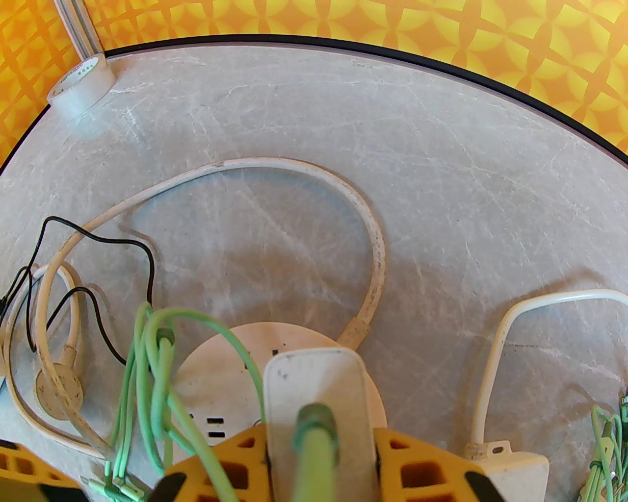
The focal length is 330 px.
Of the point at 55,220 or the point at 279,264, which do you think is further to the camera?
the point at 55,220

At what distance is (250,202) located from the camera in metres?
0.21

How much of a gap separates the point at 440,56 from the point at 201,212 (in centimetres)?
27.7

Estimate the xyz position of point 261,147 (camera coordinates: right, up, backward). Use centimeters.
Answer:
(-4.1, 9.1, -23.6)

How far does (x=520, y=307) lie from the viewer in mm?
172

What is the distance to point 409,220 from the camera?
0.667 ft

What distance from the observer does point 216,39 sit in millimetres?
325

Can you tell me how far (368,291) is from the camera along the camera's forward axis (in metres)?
0.19

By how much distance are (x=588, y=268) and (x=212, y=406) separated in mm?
268

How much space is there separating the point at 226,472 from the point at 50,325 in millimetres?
216

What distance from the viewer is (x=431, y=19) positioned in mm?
229

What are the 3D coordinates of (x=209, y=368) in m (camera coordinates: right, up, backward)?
(-0.050, -0.047, -0.145)

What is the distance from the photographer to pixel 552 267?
0.18 m

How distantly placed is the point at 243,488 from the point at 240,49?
1.323 ft

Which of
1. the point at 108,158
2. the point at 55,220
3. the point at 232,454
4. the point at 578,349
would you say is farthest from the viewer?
the point at 108,158

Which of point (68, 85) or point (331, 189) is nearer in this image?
point (331, 189)

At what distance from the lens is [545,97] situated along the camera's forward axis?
0.24m

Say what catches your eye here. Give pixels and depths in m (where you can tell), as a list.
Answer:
- plug [315, 381]: 0.083 m
- round white socket [294, 335]
- green connector [317, 421]: 0.075 m
